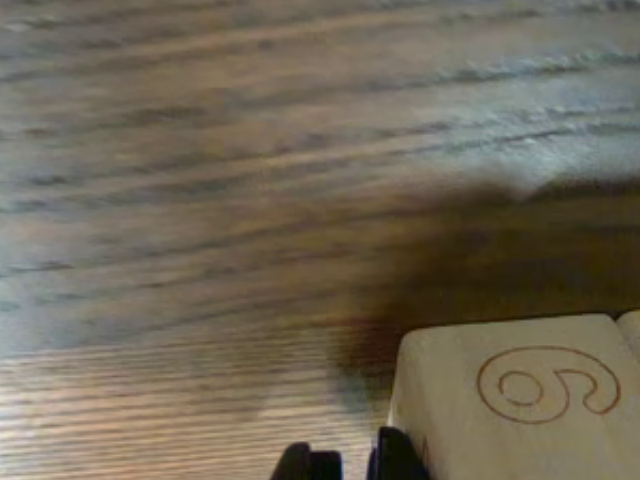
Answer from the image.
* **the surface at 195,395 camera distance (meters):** 0.097
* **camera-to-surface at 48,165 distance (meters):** 0.070
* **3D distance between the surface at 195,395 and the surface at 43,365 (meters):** 0.020
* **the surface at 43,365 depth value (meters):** 0.089
